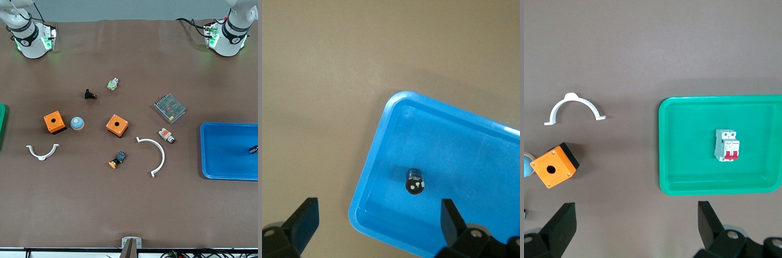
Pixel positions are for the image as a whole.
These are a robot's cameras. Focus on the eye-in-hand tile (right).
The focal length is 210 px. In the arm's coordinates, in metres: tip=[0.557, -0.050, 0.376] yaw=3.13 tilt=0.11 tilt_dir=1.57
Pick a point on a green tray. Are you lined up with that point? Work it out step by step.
Green tray: at (692, 178)
Where the gripper would land: (644, 119)
Gap right in the image ≈ 0.131 m
Gap up in the image ≈ -0.166 m
Image right, in the arm's axes = (cos(yaw), sin(yaw)) = (cos(3.13), sin(3.13)) = (-1.000, 0.012)
Image up, in the arm's axes = (-sin(yaw), cos(yaw)) = (-0.012, -1.000)
Move = gap right × image right + gap up × image up = 0.131 × (-1.000, 0.012) + (-0.166) × (-0.012, -1.000) = (-0.129, 0.168) m
Goal = tip + move = (0.557, -0.050) + (-0.129, 0.168) = (0.428, 0.118) m
Length of the move = √((-0.129)² + 0.168²) = 0.212 m
Lined up (within 0.02 m)? 0.212 ≥ 0.02, so no
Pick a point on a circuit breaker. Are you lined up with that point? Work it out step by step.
Circuit breaker: at (727, 145)
Where the gripper would land: (644, 119)
Gap right in the image ≈ 0.196 m
Gap up in the image ≈ -0.054 m
Image right, in the arm's axes = (cos(yaw), sin(yaw)) = (cos(3.13), sin(3.13)) = (-1.000, 0.012)
Image up, in the arm's axes = (-sin(yaw), cos(yaw)) = (-0.012, -1.000)
Move = gap right × image right + gap up × image up = 0.196 × (-1.000, 0.012) + (-0.054) × (-0.012, -1.000) = (-0.195, 0.056) m
Goal = tip + move = (0.557, -0.050) + (-0.195, 0.056) = (0.362, 0.006) m
Length of the move = √((-0.195)² + 0.056²) = 0.203 m
Lined up (within 0.02 m)? 0.203 ≥ 0.02, so no
